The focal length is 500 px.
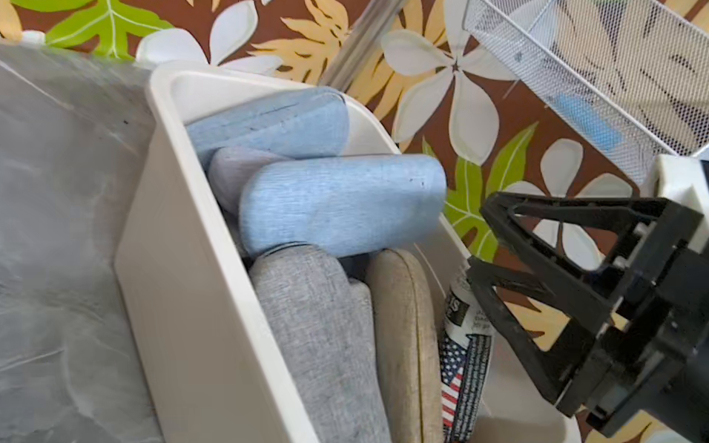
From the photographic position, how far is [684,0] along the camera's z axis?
1.757 feet

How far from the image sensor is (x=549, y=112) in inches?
24.93

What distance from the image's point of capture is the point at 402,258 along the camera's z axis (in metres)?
0.319

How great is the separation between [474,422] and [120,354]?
264 millimetres

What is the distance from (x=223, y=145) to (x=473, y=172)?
44.3 cm

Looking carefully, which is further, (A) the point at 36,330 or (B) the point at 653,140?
(B) the point at 653,140

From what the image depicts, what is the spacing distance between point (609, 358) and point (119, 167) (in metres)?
0.438

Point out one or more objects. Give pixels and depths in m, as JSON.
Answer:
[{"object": "flag-print case", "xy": [461, 376], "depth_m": 0.345}, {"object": "blue case", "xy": [343, 214], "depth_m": 0.303}, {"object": "tan case", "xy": [405, 354], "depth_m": 0.312}, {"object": "grey case", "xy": [326, 354], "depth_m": 0.261}]

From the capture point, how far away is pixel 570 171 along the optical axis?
24.49 inches

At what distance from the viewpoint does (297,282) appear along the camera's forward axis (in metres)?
0.259

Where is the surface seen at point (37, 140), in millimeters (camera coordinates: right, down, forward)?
(-297, -71, 436)

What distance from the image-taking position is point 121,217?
1.457 feet

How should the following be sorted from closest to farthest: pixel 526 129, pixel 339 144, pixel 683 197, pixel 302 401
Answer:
pixel 302 401 → pixel 683 197 → pixel 339 144 → pixel 526 129

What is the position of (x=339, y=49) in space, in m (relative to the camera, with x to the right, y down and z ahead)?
(-0.029, -0.267, 0.818)

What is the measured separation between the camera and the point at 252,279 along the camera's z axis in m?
0.258

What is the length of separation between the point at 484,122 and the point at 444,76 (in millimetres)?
93

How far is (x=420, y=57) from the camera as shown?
2.501 feet

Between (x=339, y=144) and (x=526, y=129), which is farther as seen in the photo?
(x=526, y=129)
